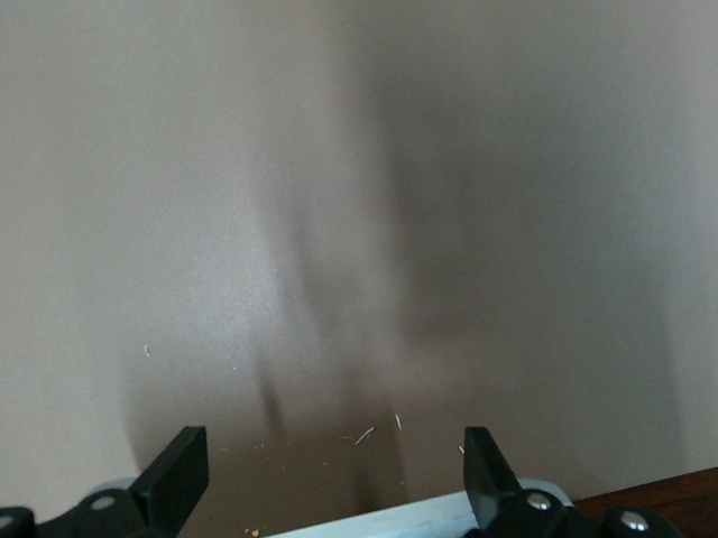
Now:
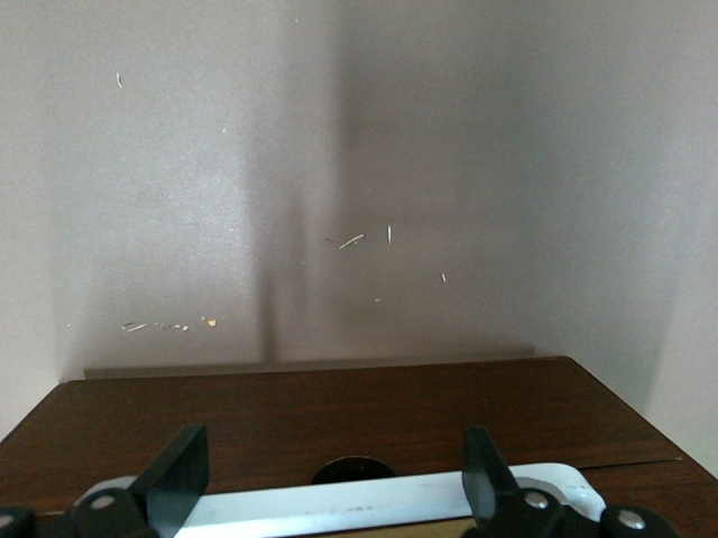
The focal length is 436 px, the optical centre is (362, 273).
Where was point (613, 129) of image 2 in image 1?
[587, 277]
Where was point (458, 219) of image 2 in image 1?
[460, 392]
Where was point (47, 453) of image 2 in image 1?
out of view
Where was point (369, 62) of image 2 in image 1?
[342, 284]
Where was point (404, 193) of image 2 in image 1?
[402, 382]
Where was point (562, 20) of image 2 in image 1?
[505, 203]
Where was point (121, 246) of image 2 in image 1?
hidden
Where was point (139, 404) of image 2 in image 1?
out of view
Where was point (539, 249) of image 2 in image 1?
[550, 401]
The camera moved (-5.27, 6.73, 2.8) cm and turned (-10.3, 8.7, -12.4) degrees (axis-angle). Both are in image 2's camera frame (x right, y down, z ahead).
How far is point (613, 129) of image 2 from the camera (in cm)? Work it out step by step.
Same point in image 1: (587, 277)
Lens distortion: small
Corrected for the turn = (587, 277) rotated by (10.3, -8.7, 12.4) degrees = (512, 240)
Shift in y = 240 - 129 = 111 px
Pixels from centre = 240 - 273 = -33 px
Depth = (focal length × move down - pixels from centre × move ahead) / shift = (436 × 6.73 - (-33) × 2.8) / 111 = (2934.28 - (-92.4)) / 111 = 3026.68 / 111 = 27.3 cm
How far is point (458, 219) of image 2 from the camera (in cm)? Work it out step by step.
Same point in image 1: (460, 392)
Lens distortion: small
Corrected for the turn = (460, 392) rotated by (10.3, -8.7, 12.4) degrees = (372, 320)
Shift in y = 320 - 219 = 101 px
Pixels from centre = 320 - 273 = 47 px
Depth = (focal length × move down - pixels from centre × move ahead) / shift = (436 × 6.73 - 47 × 2.8) / 101 = (2934.28 - 131.6) / 101 = 2802.68 / 101 = 27.7 cm
